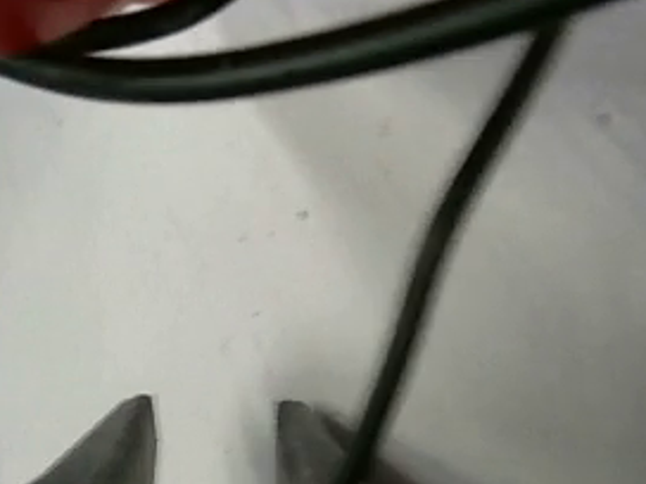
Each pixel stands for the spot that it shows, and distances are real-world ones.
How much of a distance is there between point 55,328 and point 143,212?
70mm

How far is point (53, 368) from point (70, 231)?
0.041 m

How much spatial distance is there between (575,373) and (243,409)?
3.02 inches

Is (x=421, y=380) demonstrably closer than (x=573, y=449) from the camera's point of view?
No

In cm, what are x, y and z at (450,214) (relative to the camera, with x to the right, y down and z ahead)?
(1.5, -0.3, 11.7)

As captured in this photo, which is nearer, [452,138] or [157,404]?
[452,138]

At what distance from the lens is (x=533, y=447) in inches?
4.23

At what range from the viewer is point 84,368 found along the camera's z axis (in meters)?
0.237

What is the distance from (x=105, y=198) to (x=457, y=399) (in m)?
0.132

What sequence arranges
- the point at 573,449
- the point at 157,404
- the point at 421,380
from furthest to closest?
the point at 157,404
the point at 421,380
the point at 573,449

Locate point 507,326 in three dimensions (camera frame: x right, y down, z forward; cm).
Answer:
(2.2, 1.0, 11.2)

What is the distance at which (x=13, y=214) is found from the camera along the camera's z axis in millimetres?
299

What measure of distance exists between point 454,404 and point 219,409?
0.065 meters

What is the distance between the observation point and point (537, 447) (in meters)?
0.107

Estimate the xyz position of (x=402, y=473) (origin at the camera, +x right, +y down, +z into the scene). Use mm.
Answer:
(11, 32, 127)

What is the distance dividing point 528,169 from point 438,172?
0.016 metres

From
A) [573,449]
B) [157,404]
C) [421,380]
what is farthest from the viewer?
[157,404]

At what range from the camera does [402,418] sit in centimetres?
12.8

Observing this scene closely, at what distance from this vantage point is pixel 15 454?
292 mm

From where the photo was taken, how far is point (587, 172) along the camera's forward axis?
10.3cm

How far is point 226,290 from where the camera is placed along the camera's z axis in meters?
0.172

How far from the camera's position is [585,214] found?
10.3cm

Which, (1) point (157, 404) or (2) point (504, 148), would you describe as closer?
(2) point (504, 148)
